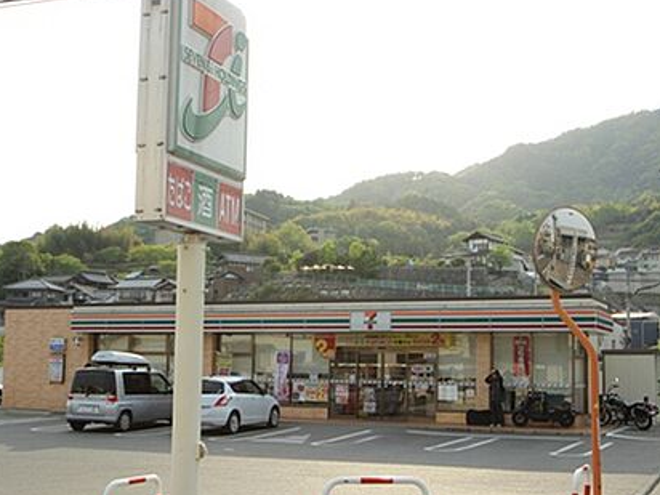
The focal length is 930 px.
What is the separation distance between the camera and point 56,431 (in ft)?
80.4

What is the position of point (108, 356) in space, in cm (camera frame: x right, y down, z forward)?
(-625, 307, 2581)

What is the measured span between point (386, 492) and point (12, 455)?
28.7 ft

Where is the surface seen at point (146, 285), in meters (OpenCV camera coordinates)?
(-14.89, 3.12, 74.70)

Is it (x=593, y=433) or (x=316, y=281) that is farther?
(x=316, y=281)

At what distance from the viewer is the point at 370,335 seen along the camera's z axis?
29.6 metres

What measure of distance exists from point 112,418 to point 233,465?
25.8 feet

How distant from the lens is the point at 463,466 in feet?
57.4

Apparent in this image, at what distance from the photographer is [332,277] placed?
60.8 metres

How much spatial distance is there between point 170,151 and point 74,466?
9.87 m

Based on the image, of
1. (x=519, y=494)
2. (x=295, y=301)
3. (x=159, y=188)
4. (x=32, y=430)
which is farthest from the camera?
(x=295, y=301)

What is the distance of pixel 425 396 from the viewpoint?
28.9 m

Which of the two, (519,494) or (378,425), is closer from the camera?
(519,494)

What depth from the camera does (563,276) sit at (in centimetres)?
926

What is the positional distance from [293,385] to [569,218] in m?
21.8

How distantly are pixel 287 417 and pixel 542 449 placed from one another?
34.7 ft

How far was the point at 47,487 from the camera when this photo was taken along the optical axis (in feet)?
45.5

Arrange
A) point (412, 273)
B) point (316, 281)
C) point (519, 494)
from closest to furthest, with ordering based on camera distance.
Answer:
1. point (519, 494)
2. point (316, 281)
3. point (412, 273)

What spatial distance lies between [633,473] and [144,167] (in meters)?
11.8

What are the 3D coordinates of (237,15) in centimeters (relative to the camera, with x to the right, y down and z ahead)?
(-101, -253, 1014)

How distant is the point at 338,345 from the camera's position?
30.0 m

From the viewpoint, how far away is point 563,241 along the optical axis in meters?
9.24
